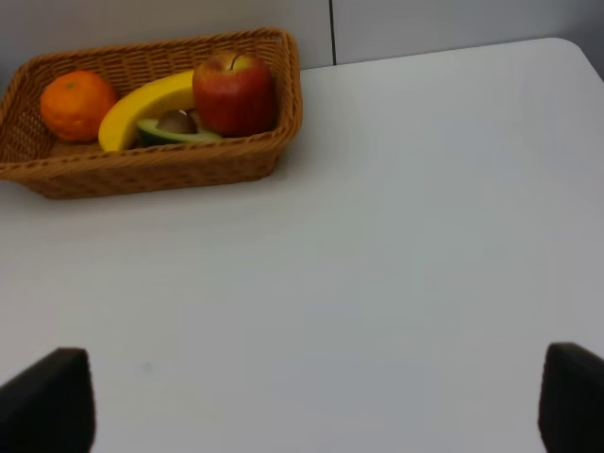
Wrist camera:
What's the distance from my viewpoint to the tan basket at x=150, y=165? Report lengths in cm. Answer in JSON.
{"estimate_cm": 48.5}
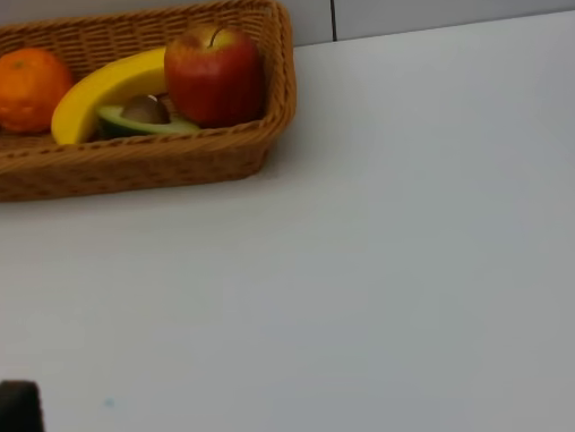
What's the distance from my viewpoint to the banana at x=103, y=90? Report lengths in cm. Answer in JSON.
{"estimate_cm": 57.2}
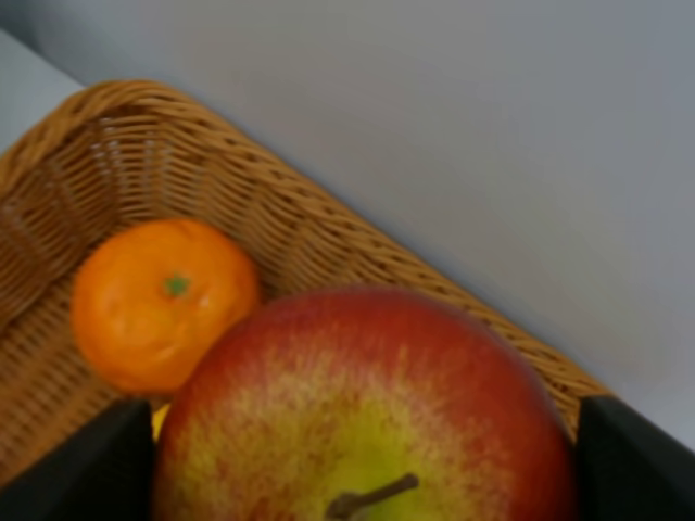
What's the distance from my viewpoint to the apple at x=364, y=423? Report lengths in cm. Answer in JSON.
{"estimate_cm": 9.9}
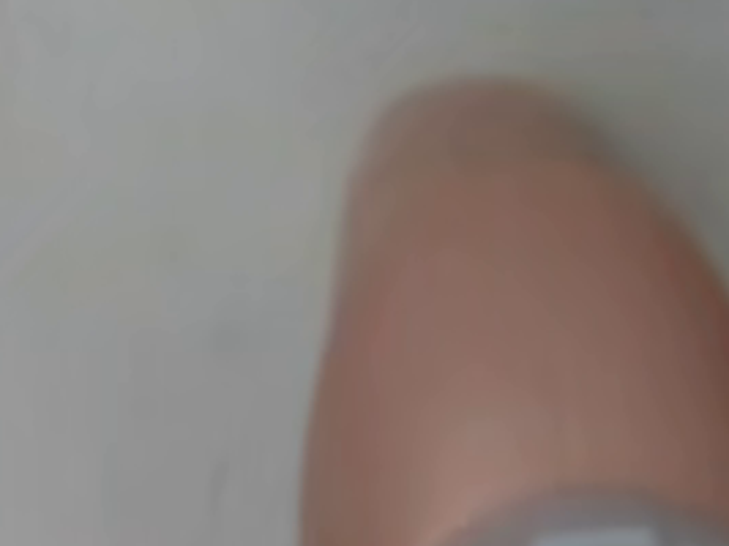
What's the distance from my viewpoint to the point at x=31, y=435? Report lengths in cm. Answer in JSON.
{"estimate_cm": 19.6}
